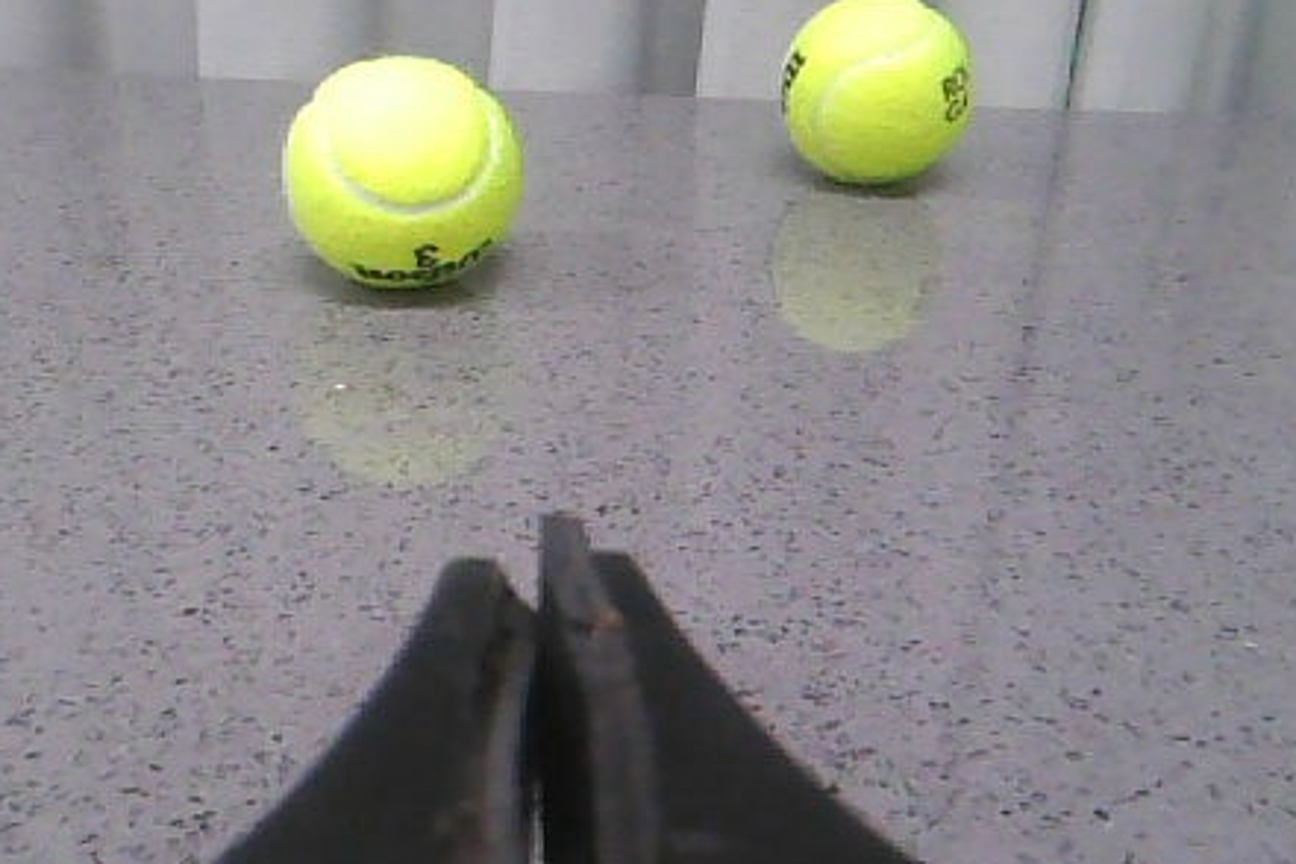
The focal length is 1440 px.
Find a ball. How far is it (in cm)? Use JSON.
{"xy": [404, 171], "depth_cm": 37.2}
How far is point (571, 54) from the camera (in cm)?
62.1
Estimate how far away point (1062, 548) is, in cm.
29.0
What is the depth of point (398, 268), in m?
0.388
